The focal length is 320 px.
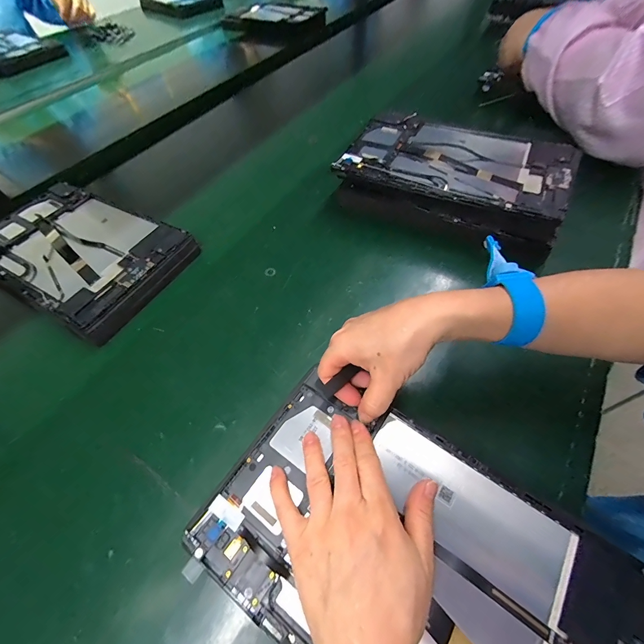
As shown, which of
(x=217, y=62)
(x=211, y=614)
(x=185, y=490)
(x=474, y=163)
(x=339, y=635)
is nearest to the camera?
(x=339, y=635)

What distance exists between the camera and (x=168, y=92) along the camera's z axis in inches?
60.22

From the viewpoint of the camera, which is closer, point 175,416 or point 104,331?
point 175,416

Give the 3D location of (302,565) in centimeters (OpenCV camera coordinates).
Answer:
(-1.1, 13.4, 17.6)

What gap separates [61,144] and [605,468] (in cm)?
162.9

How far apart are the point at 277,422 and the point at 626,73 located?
48.4 centimetres

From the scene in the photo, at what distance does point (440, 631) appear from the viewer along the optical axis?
17.3 centimetres

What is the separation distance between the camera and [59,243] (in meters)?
0.360

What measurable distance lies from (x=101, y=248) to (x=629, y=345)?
1.583ft

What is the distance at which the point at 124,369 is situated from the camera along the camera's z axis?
0.978ft

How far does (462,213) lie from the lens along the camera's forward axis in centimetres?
33.9

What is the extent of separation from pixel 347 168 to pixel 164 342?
10.75 inches

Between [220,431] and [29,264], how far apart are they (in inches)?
11.98

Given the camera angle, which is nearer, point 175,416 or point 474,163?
point 175,416

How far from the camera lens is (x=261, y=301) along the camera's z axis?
1.096 ft

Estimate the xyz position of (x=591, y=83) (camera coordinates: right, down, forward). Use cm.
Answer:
(31.1, -27.4, 36.8)

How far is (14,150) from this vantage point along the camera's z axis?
95.7cm

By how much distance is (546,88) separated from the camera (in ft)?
1.408

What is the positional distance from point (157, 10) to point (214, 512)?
142.3cm

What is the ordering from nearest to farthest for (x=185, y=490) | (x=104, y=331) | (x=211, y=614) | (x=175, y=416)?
(x=211, y=614)
(x=185, y=490)
(x=175, y=416)
(x=104, y=331)

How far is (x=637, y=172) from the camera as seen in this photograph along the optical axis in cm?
39.1

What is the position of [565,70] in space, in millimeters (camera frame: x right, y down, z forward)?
(300, -309, 394)
